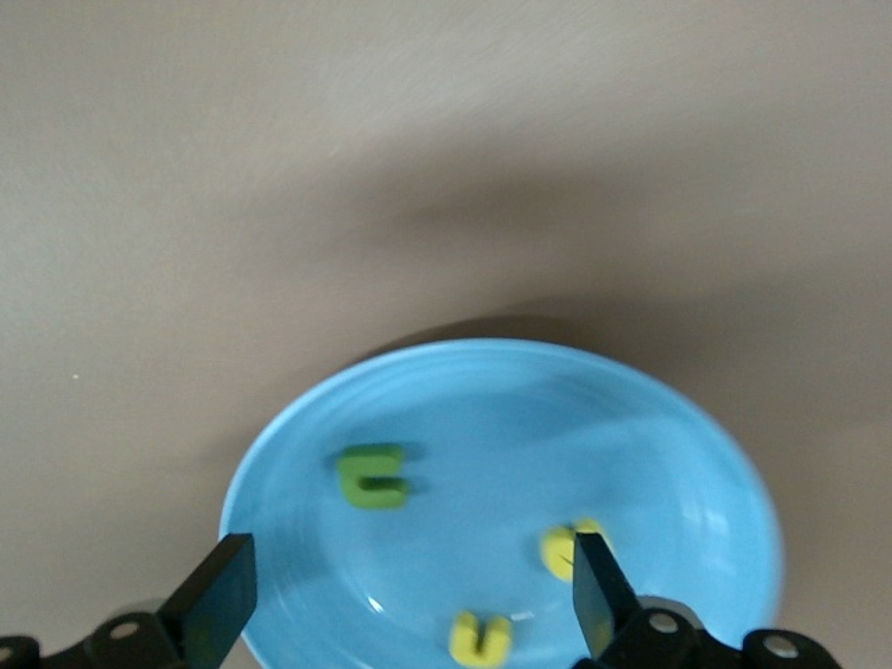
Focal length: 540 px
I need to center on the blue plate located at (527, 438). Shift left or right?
right
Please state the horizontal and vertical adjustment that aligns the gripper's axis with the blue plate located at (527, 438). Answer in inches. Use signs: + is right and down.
[1.5, -1.0]
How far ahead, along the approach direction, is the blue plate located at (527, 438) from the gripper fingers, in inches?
1.2
